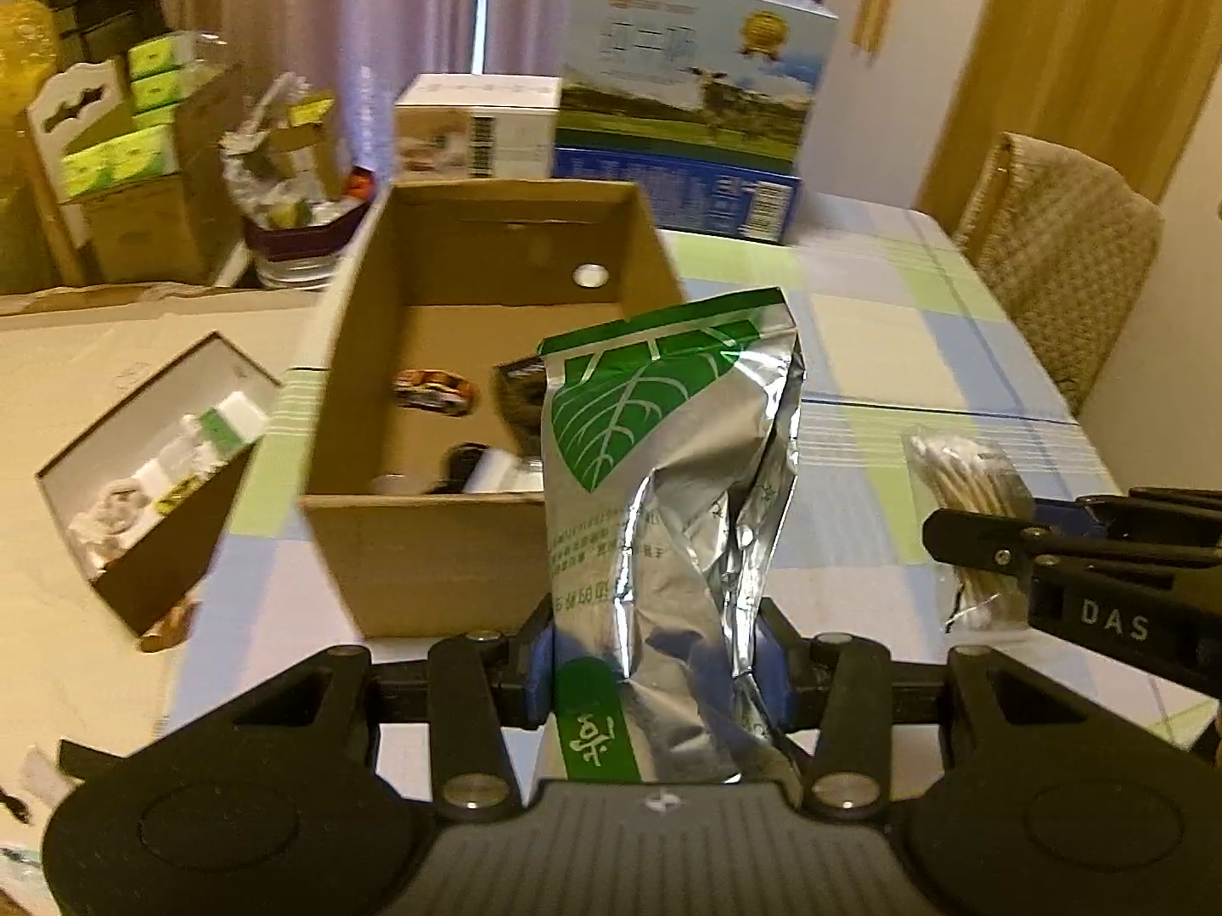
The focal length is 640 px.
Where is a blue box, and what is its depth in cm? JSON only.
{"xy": [714, 199], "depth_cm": 68.5}
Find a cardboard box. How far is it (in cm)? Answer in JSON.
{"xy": [459, 126], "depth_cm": 60.4}
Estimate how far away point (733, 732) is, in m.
0.12
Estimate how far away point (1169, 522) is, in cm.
16.1
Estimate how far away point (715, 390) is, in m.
0.15
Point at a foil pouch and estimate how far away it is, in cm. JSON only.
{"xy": [672, 410], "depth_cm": 14.6}
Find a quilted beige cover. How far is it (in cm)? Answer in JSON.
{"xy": [1063, 252], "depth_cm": 88.0}
